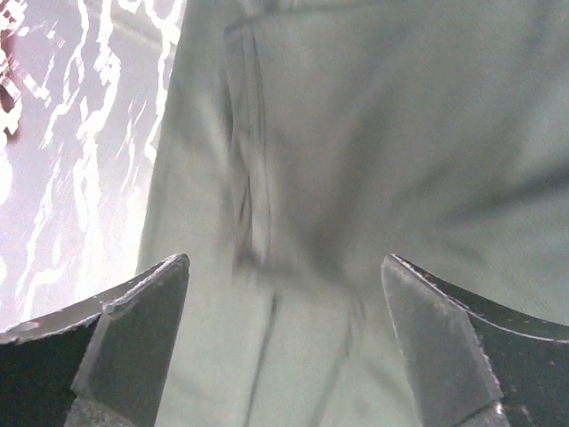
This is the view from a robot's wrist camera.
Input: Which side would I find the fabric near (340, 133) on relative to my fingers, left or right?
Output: With respect to the fingers, the fabric near (340, 133) is located on the right.
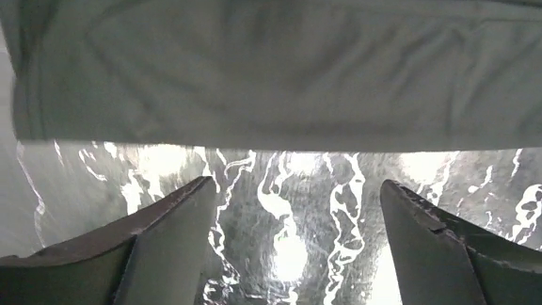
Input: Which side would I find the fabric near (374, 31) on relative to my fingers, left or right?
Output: With respect to the fingers, the fabric near (374, 31) is located on the right.
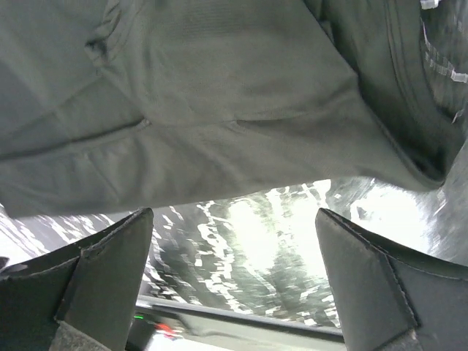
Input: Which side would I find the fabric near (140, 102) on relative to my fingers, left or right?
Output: With respect to the fingers, the fabric near (140, 102) is located on the left.
